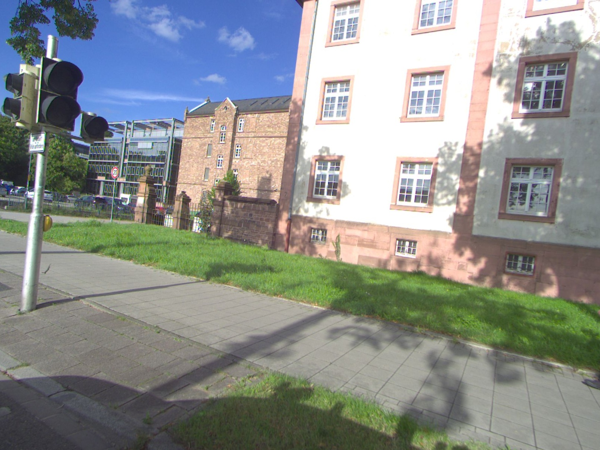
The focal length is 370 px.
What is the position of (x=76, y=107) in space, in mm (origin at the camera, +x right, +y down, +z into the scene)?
(-2668, -1345, 4369)

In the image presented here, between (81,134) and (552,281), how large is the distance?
13.4 metres

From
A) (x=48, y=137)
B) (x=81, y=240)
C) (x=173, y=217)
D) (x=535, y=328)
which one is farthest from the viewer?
(x=173, y=217)

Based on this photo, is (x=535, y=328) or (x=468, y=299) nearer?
(x=535, y=328)

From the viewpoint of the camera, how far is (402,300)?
23.8ft

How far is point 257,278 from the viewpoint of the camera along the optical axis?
756cm

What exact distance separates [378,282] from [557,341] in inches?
165

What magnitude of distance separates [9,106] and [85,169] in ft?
276

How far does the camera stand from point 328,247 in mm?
15866

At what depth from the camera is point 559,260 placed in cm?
1200

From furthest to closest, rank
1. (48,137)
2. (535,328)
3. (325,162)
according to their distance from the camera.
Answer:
(325,162) → (535,328) → (48,137)

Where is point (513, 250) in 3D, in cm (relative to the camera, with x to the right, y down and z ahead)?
(715, 83, 1262)

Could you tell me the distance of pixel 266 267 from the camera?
30.5 ft

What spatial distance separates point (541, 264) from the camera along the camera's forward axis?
40.0 ft

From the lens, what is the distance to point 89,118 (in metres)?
4.84

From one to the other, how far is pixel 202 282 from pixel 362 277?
4.20 m

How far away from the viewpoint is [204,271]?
7.88 metres

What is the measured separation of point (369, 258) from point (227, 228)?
7373 millimetres

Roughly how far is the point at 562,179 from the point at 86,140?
13410 mm

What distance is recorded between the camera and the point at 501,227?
507 inches

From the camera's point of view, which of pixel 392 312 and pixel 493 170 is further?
pixel 493 170

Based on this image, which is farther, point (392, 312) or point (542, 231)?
point (542, 231)

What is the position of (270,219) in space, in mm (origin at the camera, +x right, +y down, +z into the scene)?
(-1402, -232, 17137)
